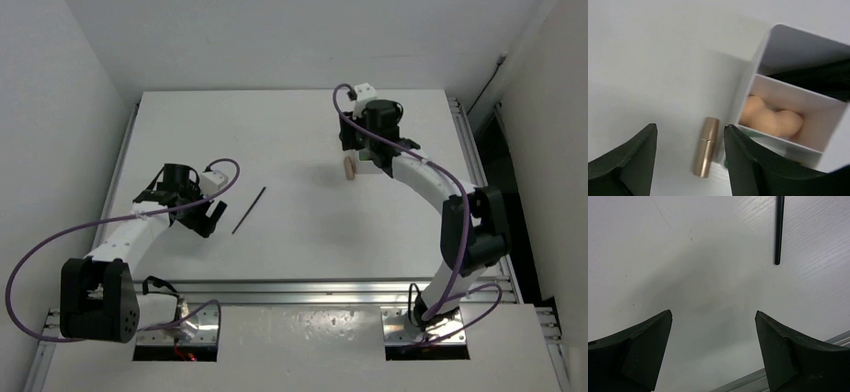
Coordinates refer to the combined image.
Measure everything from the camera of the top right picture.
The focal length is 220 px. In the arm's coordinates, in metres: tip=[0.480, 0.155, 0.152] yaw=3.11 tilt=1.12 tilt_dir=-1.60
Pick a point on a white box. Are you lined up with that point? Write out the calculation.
White box: pixel (757, 80)
Going straight down, the gripper lands at: (692, 143)
Gap right in the picture ≈ 0.067 m
Gap up in the picture ≈ 0.056 m
Picture right, in the arm's axes = (cos(yaw), sin(yaw)) = (cos(3.11), sin(3.11)) = (-1.000, 0.032)
Picture up, in the arm's axes = (-sin(yaw), cos(yaw)) = (-0.032, -1.000)
Move = gap right × picture right + gap up × picture up = 0.067 × (-1.000, 0.032) + 0.056 × (-0.032, -1.000) = (-0.069, -0.054) m
Target = tip + move = (0.480, 0.155) + (-0.069, -0.054) = (0.411, 0.101) m
Distance to move = √((-0.069)² + (-0.054)²) = 0.088 m
Lined up (within 0.02 m)? 0.088 ≥ 0.02, so no
